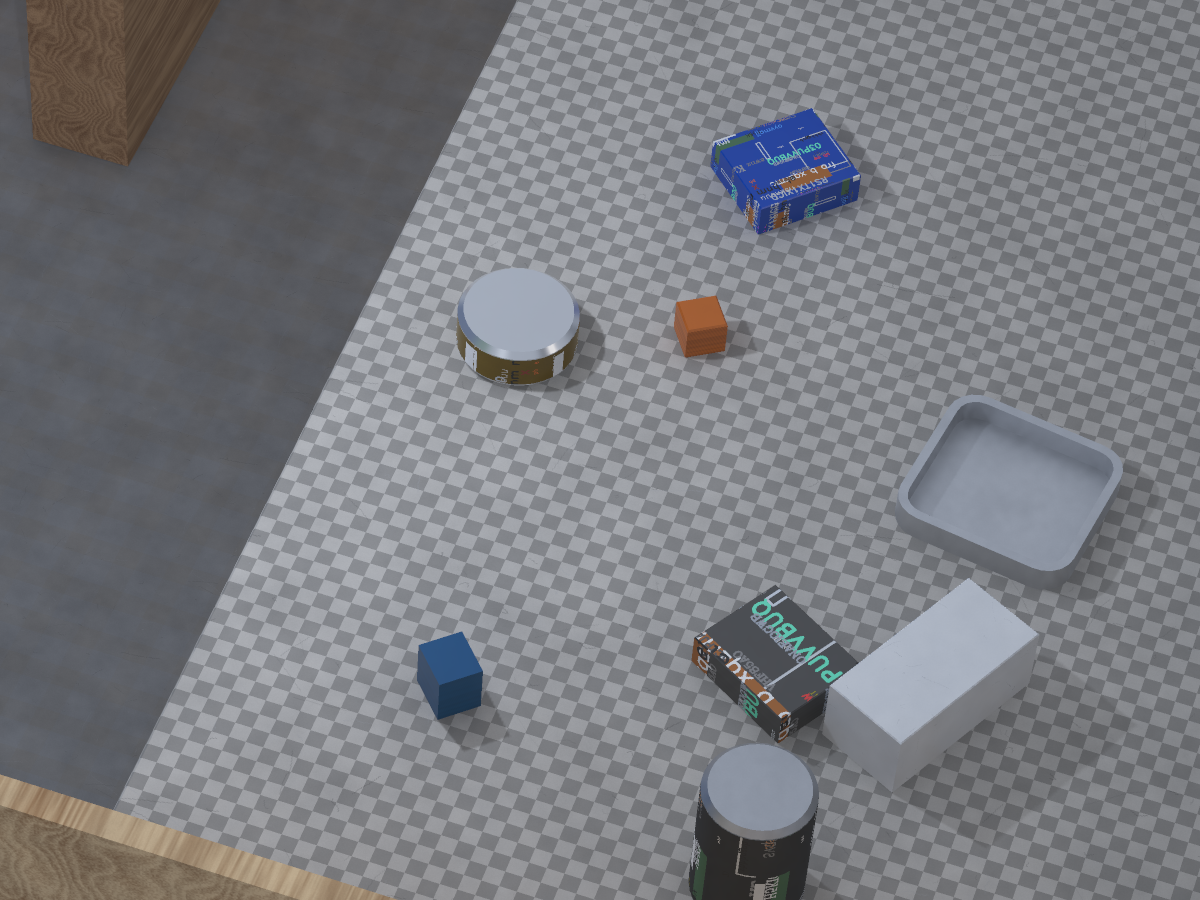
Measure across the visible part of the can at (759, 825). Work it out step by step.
True size ≈ 7.3 cm
Endpoints: (696, 817), (813, 832)
Size in pixels = √((813 − 696)² + (832 − 817)²) = 118 px
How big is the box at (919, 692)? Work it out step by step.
True size ≈ 14.5 cm
Endpoints: (844, 752), (1015, 616)
Size in pixels = √((1015 − 844)² + (752 − 616)²) = 218 px
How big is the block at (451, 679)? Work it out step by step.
True size ≈ 5.0 cm
Endpoints: (438, 639), (462, 711)
Size in pixels = √((462 − 438)² + (711 − 639)²) = 76 px
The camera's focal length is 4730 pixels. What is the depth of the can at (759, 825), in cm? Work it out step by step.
Distance from the camera = focal length × true size ÷ size in pixels = 4730 × 7.3 ÷ 118 = 292.6 cm
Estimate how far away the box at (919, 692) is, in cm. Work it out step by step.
Distance from the camera = focal length × true size ÷ size in pixels = 4730 × 14.5 ÷ 218 = 314.6 cm
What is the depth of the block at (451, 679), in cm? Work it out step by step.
Distance from the camera = focal length × true size ÷ size in pixels = 4730 × 5.0 ÷ 76 = 311.2 cm
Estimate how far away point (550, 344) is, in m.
3.26
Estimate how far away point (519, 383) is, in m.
3.27
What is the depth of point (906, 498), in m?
3.21
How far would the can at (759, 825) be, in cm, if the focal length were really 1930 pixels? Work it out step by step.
Distance from the camera = focal length × true size ÷ size in pixels = 1930 × 7.3 ÷ 118 = 119.4 cm
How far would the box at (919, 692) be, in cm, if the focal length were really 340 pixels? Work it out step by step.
Distance from the camera = focal length × true size ÷ size in pixels = 340 × 14.5 ÷ 218 = 22.6 cm
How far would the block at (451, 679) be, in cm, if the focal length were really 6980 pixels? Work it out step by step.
Distance from the camera = focal length × true size ÷ size in pixels = 6980 × 5.0 ÷ 76 = 459.2 cm
